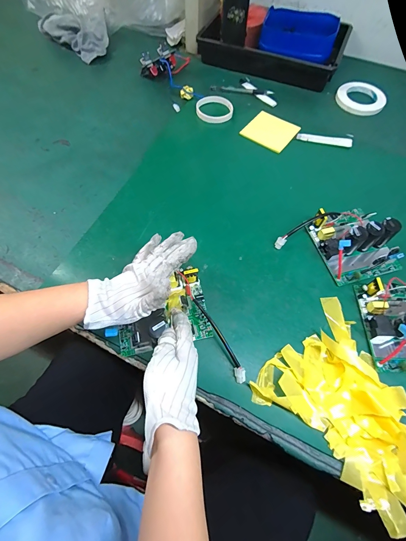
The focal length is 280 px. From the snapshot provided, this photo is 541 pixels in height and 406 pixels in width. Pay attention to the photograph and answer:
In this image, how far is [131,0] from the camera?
757mm

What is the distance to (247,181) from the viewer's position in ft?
1.89

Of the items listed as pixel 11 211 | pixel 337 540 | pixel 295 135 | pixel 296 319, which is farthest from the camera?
pixel 337 540

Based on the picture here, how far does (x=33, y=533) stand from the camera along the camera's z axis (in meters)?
0.20

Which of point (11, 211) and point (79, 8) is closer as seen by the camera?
point (11, 211)

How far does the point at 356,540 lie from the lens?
34.43 inches

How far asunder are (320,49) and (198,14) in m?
0.35

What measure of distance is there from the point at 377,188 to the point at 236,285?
1.215ft

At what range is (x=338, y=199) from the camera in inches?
21.90

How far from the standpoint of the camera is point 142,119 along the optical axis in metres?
0.68

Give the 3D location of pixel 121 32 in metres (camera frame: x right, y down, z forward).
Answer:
(-0.240, -0.702, 0.816)

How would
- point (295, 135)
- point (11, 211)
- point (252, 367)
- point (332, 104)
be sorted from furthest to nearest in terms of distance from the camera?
point (332, 104) > point (295, 135) > point (11, 211) > point (252, 367)

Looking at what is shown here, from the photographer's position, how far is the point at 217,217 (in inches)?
21.17

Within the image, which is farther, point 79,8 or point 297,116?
point 79,8

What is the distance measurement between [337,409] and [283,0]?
1084mm

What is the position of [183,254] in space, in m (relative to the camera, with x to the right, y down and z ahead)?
(-0.027, -0.022, 0.376)

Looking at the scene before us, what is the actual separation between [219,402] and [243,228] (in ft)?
0.99

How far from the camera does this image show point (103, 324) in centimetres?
35.0

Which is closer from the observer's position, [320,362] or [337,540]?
[320,362]

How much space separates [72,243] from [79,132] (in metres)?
0.32

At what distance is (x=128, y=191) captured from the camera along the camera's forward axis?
56.2 centimetres

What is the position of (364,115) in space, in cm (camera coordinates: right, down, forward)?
(41.0, -39.2, 70.0)

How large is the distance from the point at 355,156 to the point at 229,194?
1.000 ft
